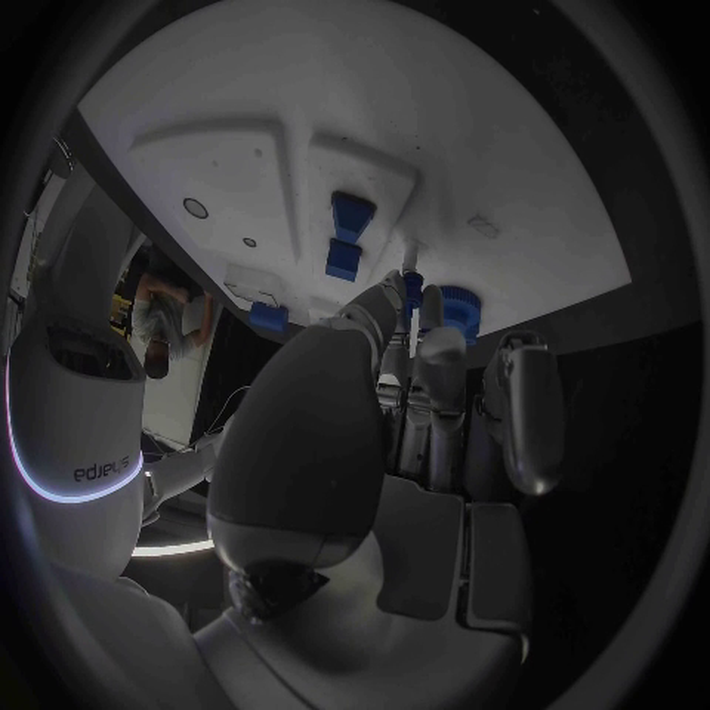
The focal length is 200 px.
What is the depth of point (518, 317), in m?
0.169
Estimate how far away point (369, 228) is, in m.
0.117
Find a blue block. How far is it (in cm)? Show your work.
Position in the image: (351, 215)
Edge pixels: (332, 213), (368, 225)
Apparent size = sqrt((368 - 332)^2 + (225 - 213)^2) = 38 px
True size: about 1.9 cm
Depth = focal length * true size / apparent size = 200 * 1.9 / 38 = 10.0 cm
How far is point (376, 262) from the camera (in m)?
0.150
